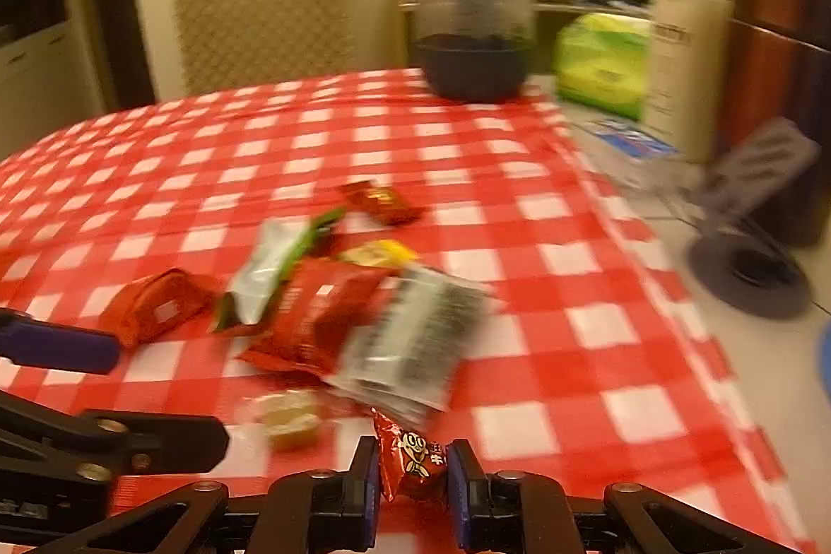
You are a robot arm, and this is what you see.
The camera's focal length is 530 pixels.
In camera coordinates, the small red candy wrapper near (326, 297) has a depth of 9.0 in.
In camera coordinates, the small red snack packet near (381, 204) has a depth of 12.3 in.
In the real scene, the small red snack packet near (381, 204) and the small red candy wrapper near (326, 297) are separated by 4.1 in, point to point.
